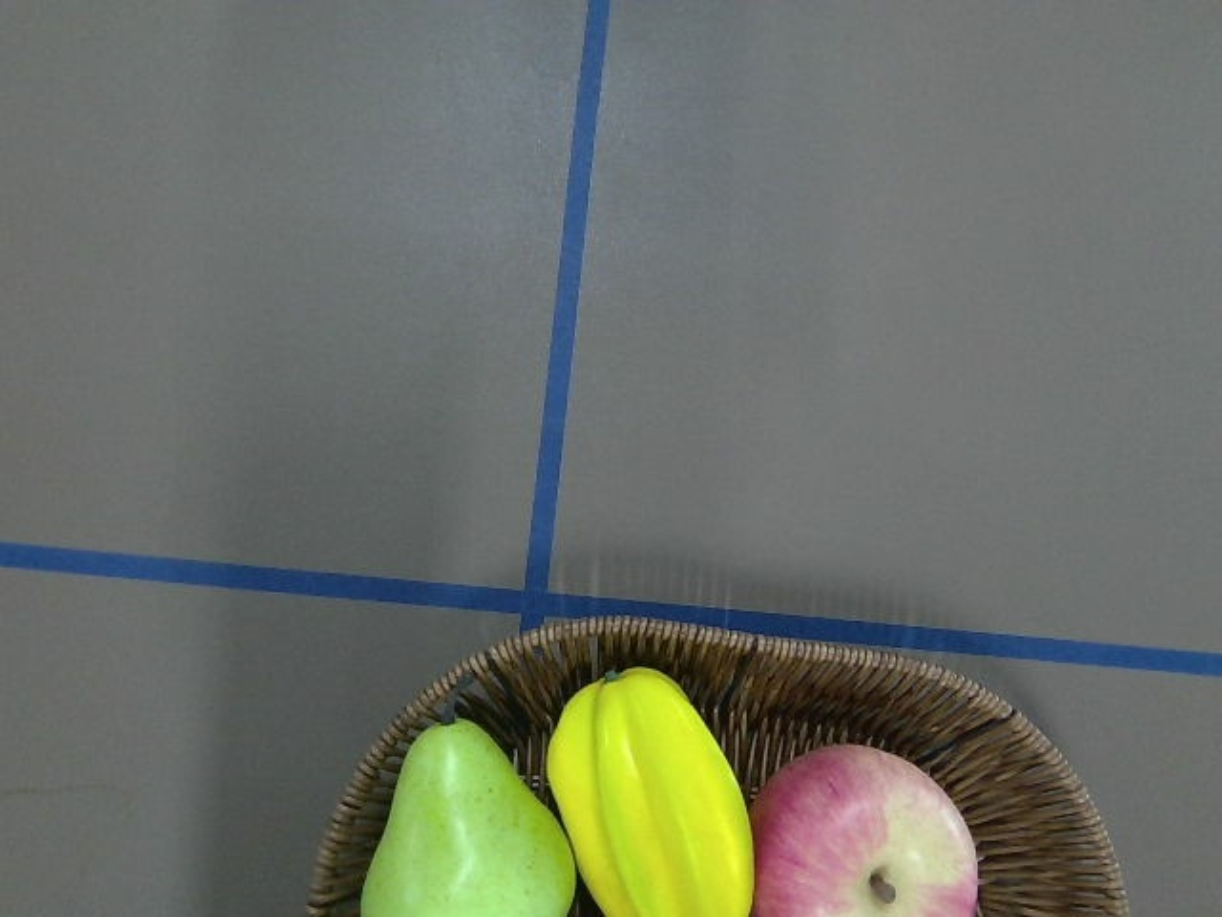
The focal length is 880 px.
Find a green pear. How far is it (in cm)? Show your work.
Location: (472, 845)
Edges: (388, 817), (556, 817)
Size in the image = 556 - 388 = 168 px
Physical size: about 6.1 cm
Depth = focal length * physical size / size in the image = 880 * 6.1 / 168 = 32.0 cm
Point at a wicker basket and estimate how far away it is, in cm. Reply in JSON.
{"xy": [778, 698], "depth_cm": 36.4}
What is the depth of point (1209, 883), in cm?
38.8
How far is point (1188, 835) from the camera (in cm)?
39.0
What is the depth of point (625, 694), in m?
0.325
